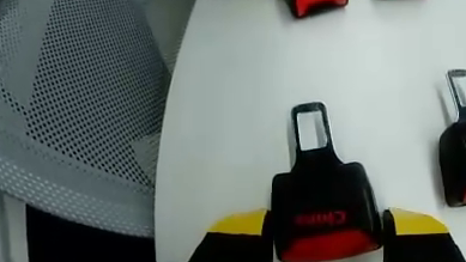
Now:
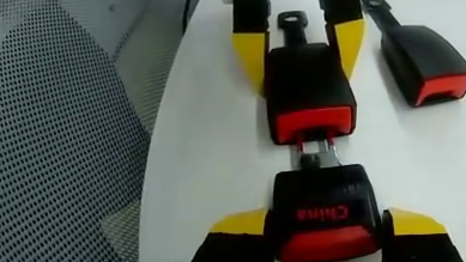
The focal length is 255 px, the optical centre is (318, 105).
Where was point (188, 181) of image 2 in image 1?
[213, 49]
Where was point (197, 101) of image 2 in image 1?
[221, 3]
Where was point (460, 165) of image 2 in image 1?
[422, 37]
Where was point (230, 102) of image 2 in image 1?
[247, 1]
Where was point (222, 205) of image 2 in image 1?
[236, 59]
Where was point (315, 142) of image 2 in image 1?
[306, 15]
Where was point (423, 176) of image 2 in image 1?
[389, 40]
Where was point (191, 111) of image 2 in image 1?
[216, 10]
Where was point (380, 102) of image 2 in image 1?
out of view
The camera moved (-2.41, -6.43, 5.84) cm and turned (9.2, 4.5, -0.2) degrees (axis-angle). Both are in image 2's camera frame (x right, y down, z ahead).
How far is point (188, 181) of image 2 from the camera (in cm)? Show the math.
Same point in image 1: (213, 49)
Lens distortion: too large to triangulate
Depth: about 14.0 cm
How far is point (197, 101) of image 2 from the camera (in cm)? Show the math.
Same point in image 1: (221, 3)
Lens distortion: too large to triangulate
Depth: about 18.2 cm
